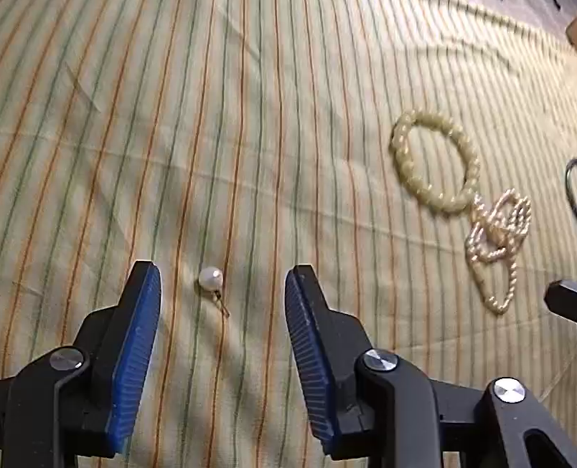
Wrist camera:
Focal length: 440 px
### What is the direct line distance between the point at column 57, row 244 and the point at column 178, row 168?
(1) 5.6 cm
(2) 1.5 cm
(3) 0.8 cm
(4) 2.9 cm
1

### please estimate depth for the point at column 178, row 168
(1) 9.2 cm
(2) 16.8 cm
2

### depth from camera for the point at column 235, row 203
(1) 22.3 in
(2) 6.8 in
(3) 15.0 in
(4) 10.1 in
2

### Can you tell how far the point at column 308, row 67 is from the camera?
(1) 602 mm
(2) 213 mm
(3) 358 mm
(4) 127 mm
2

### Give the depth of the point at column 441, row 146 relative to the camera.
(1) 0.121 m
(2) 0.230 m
2

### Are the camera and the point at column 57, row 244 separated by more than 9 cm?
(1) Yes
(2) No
1

